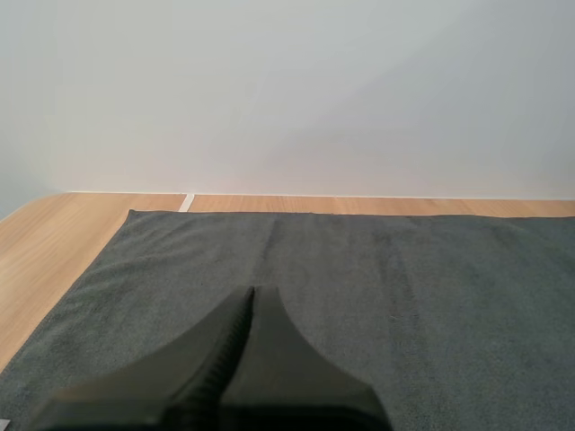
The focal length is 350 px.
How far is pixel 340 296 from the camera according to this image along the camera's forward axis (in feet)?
1.031

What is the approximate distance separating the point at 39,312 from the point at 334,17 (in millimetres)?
409

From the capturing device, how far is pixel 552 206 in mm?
474

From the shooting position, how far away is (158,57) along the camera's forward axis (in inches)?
15.91

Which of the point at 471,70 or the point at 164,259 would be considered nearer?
the point at 164,259

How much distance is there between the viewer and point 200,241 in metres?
0.390

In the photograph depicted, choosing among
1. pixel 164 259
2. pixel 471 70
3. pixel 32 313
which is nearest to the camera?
pixel 32 313

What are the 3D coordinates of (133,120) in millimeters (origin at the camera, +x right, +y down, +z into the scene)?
(-205, -118, 444)

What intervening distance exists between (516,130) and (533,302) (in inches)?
9.31

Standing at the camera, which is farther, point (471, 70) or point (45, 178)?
point (45, 178)

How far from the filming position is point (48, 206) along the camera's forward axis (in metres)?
0.460

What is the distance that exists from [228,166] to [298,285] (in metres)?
0.219

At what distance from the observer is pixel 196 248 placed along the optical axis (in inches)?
14.87

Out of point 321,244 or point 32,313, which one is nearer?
point 32,313

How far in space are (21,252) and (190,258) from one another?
0.610 ft

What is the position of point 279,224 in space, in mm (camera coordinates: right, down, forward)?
(-16, 14, 422)

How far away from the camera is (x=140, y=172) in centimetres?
48.1

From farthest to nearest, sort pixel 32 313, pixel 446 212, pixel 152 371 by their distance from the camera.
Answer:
pixel 446 212
pixel 32 313
pixel 152 371

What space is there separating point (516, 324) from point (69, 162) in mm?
552

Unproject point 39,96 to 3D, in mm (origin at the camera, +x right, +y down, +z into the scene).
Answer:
(-314, -145, 429)

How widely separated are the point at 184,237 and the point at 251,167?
5.40 inches

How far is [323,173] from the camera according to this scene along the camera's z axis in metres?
0.479

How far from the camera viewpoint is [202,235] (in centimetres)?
39.9
